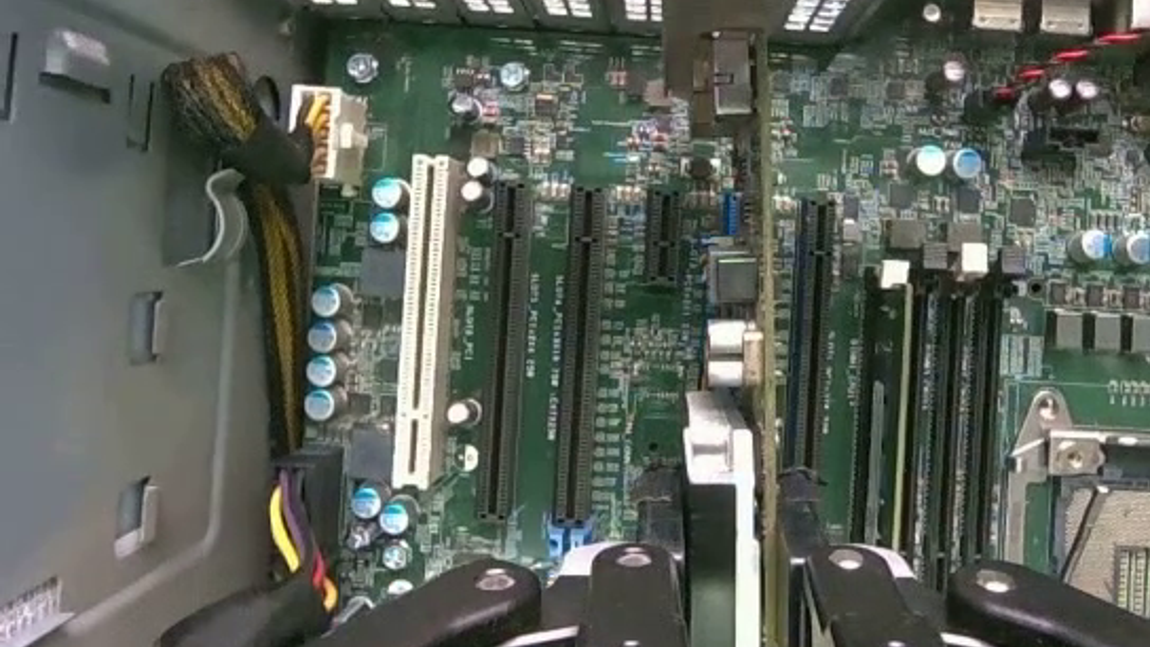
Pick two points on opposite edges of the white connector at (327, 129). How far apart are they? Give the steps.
Physical size ~ 2.3 cm
Edges: (323, 180), (331, 87)
Size in pixels = sqrt((331 - 323)**2 + (180 - 87)**2) = 93 px
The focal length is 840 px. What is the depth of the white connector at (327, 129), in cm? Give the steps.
Depth = focal length * physical size / size in pixels = 840 * 2.3 / 93 = 20.8 cm
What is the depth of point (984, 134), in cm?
23.0
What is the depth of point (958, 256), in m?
0.214
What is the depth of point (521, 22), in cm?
22.2
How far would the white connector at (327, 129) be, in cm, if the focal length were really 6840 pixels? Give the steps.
Depth = focal length * physical size / size in pixels = 6840 * 2.3 / 93 = 169.2 cm
